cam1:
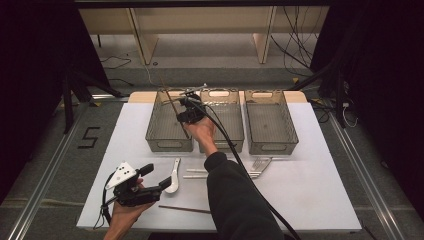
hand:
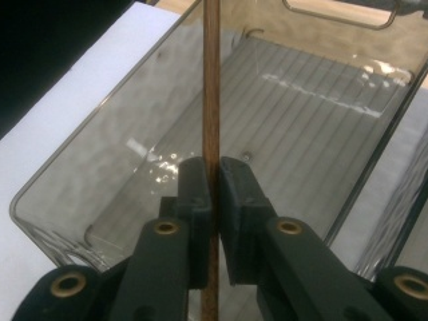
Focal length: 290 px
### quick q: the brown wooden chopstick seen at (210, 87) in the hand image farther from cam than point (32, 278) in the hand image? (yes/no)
No

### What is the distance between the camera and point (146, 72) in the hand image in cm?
20.4

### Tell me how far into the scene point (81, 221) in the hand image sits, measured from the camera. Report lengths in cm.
21.5

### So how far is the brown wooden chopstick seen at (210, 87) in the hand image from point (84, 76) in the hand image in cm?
25.9

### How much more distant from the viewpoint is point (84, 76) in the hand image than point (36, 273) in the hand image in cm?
9.3

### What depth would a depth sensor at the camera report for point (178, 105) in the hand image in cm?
25.4

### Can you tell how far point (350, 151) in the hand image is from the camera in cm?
21.9

